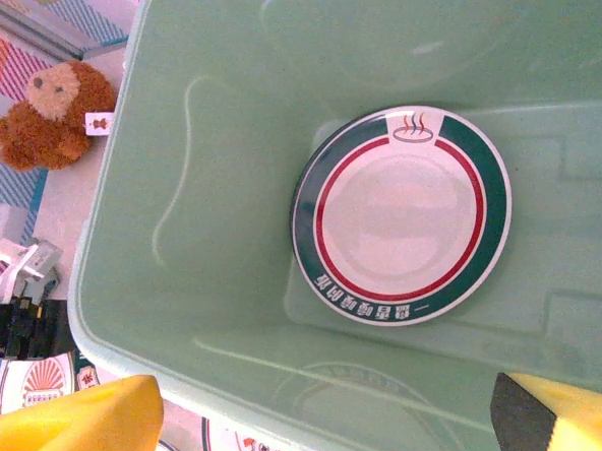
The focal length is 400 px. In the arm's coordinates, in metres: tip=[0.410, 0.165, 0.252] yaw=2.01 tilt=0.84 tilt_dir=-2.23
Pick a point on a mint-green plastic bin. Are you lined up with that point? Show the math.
Mint-green plastic bin: at (190, 294)
Where the gripper would land if it went straight down: (466, 366)
Gap right in the image ≈ -0.173 m
Gap up in the image ≈ 0.052 m
Image right, in the arm's axes = (cos(yaw), sin(yaw)) = (cos(2.01), sin(2.01)) = (-0.425, 0.905)
Image up, in the arm's axes = (-sin(yaw), cos(yaw)) = (-0.905, -0.425)
Move = gap right * image right + gap up * image up = -0.173 * (-0.425, 0.905) + 0.052 * (-0.905, -0.425) = (0.026, -0.179) m
Target = tip + move = (0.410, 0.165) + (0.026, -0.179) = (0.436, -0.014) m
Distance to move = sqrt(0.026^2 + (-0.179)^2) = 0.181 m
Lined up (within 0.02 m)? 0.181 >= 0.02, so no
